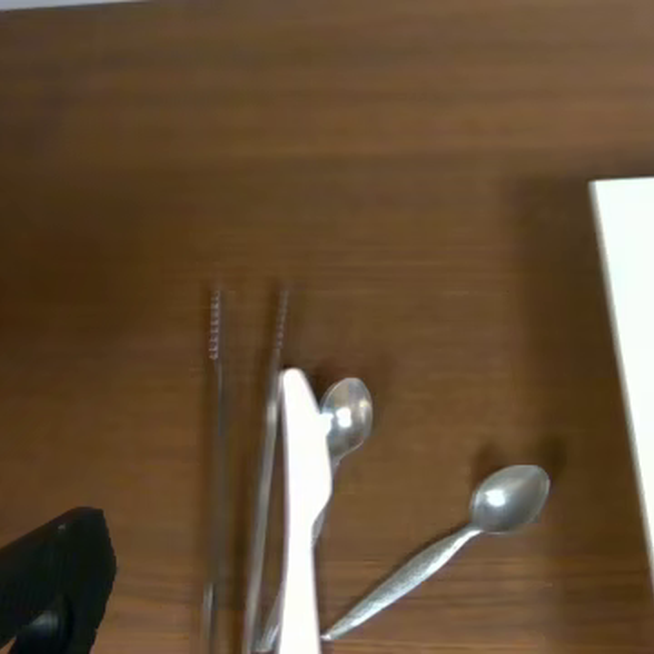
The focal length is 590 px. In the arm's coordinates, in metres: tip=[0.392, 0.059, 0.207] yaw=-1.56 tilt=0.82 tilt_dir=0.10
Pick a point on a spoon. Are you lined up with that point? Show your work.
Spoon: at (511, 493)
Where the gripper would land, going straight down: (431, 548)
Error right in the image ≈ 0.039 m
Error up in the image ≈ 0.026 m
Image right, in the arm's axes = (cos(yaw), sin(yaw)) = (cos(-1.56), sin(-1.56)) = (0.011, -1.000)
Image up, in the arm's axes = (-sin(yaw), cos(yaw)) = (1.000, 0.011)
Move = error right × image right + error up × image up = 0.039 × (0.011, -1.000) + 0.026 × (1.000, 0.011) = (0.026, -0.039) m
Goal = tip + move = (0.392, 0.059) + (0.026, -0.039) = (0.418, 0.020) m
Length of the move = √(0.026² + (-0.039)²) = 0.047 m
Lined up (within 0.02 m)? 0.047 ≥ 0.02, so no
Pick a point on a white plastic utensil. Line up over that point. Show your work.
White plastic utensil: at (306, 427)
Where the gripper would land, going straight down: (431, 548)
Error right in the image ≈ -0.065 m
Error up in the image ≈ 0.061 m
Image right, in the arm's axes = (cos(yaw), sin(yaw)) = (cos(-1.56), sin(-1.56)) = (0.011, -1.000)
Image up, in the arm's axes = (-sin(yaw), cos(yaw)) = (1.000, 0.011)
Move = error right × image right + error up × image up = -0.065 × (0.011, -1.000) + 0.061 × (1.000, 0.011) = (0.060, 0.066) m
Goal = tip + move = (0.392, 0.059) + (0.060, 0.066) = (0.452, 0.125) m
Length of the move = √(0.060² + 0.066²) = 0.089 m
Lined up before the move (within 0.02 m)? 0.089 ≥ 0.02, so no
